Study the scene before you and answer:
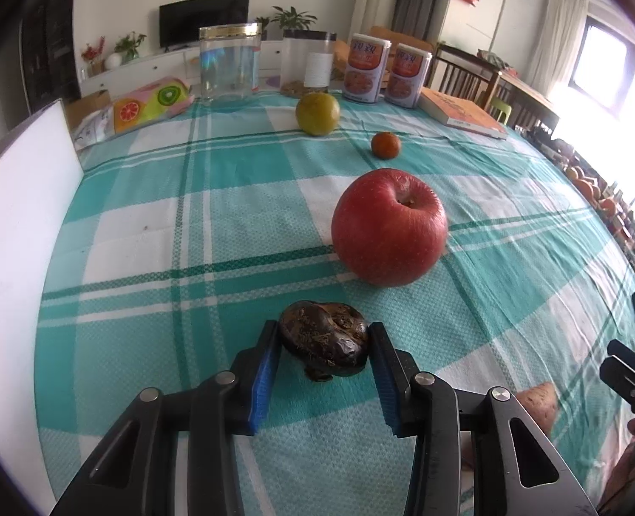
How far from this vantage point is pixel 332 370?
9.5 cm

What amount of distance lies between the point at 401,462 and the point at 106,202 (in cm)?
28.7

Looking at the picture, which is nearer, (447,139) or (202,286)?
(202,286)

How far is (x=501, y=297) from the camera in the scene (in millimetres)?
165

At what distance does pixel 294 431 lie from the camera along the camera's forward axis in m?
0.10

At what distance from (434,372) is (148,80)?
2837 mm

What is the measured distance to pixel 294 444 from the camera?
98 mm

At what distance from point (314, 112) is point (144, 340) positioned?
0.26 meters

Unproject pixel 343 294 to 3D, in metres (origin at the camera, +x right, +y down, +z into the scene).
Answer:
(0.015, 0.021, 0.152)

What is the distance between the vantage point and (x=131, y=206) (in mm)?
176

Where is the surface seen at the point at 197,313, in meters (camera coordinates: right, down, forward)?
(-0.067, 0.031, 0.133)

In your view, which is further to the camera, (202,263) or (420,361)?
(202,263)

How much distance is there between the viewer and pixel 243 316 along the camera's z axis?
0.448 feet

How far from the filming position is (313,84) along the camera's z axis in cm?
34.2

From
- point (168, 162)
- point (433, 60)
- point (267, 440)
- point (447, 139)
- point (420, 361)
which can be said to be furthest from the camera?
point (433, 60)

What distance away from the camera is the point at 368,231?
12.5 centimetres

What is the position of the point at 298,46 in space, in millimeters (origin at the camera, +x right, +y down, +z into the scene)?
(-31, -316, 296)

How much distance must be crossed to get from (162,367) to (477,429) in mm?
141

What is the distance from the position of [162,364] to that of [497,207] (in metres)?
0.33

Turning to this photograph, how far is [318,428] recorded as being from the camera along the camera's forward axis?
4.11 inches

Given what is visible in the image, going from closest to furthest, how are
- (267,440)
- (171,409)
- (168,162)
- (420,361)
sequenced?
(171,409), (267,440), (420,361), (168,162)

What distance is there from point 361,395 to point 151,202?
0.675ft

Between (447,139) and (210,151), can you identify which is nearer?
(210,151)
